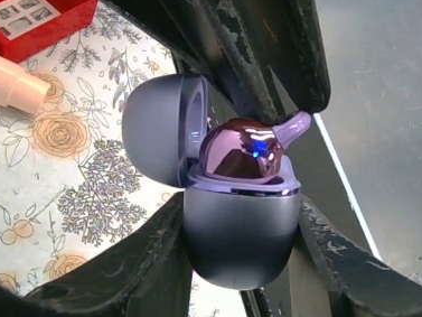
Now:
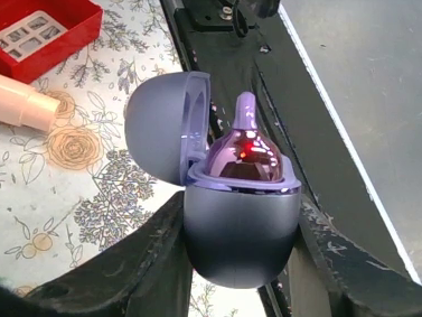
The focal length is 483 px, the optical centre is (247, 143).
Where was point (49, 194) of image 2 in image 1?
[33, 179]
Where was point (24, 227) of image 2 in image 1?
[4, 212]
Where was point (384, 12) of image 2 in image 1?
[370, 28]
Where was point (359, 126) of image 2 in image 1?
[343, 135]
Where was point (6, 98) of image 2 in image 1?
out of view
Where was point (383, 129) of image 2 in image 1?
[365, 141]
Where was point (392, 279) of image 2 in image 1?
on the gripper
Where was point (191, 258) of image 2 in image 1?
on the gripper
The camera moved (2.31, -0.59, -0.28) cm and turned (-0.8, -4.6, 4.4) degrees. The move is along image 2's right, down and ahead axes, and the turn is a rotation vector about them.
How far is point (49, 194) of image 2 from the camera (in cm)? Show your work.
Same point in image 1: (33, 179)
Lens distortion: small
Corrected for the turn = (33, 179) rotated by (0.8, 4.6, -4.4) degrees = (81, 186)
Shift in x = 81 - 49 = 32 px
Pixels from centre = 81 - 247 = -166 px
Depth = (focal length × move right - pixels from centre × move ahead) / shift = (483 × 2.31 - (-166) × (-0.28)) / 32 = (1115.73 - 46.48) / 32 = 1069.25 / 32 = 33.4 cm
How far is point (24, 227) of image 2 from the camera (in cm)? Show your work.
Same point in image 1: (4, 212)
Lens distortion: small
Corrected for the turn = (4, 212) rotated by (0.8, 4.6, -4.4) degrees = (57, 219)
Shift in x = 57 - 24 = 33 px
Pixels from centre = 57 - 247 = -190 px
Depth = (focal length × move right - pixels from centre × move ahead) / shift = (483 × 2.31 - (-190) × (-0.28)) / 33 = (1115.73 - 53.2) / 33 = 1062.53 / 33 = 32.2 cm
